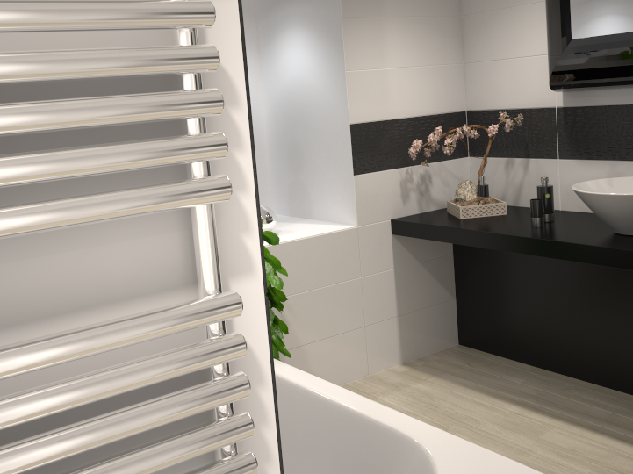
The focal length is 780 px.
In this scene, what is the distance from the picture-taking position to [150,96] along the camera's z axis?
22.7 inches

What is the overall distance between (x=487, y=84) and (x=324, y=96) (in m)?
0.98

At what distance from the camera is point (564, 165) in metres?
4.16

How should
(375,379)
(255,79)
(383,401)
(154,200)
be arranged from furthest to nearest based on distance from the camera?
1. (255,79)
2. (375,379)
3. (383,401)
4. (154,200)

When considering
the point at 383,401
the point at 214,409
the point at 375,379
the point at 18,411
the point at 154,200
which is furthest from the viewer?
the point at 375,379

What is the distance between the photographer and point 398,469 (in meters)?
2.12

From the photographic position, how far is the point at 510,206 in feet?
14.7

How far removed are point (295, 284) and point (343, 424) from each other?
1.76 meters

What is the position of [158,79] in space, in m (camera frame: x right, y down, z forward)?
(-0.13, -0.13, 0.63)

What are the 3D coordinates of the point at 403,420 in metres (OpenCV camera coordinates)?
(0.24, 0.50, 2.18)

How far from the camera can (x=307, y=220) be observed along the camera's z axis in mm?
4554

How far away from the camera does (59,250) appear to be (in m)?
0.60

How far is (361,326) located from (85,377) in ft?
12.5

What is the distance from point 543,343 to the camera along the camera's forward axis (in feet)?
14.0

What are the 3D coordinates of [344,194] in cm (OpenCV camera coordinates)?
(15, -24, 428)

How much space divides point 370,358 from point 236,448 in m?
3.76

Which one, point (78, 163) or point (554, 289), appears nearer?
point (78, 163)

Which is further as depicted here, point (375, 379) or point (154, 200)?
point (375, 379)

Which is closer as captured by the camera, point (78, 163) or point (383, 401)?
point (78, 163)

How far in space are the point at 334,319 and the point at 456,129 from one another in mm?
1235

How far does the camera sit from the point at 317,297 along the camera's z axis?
413 cm

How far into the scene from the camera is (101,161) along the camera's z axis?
554 millimetres

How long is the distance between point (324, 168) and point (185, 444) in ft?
12.5
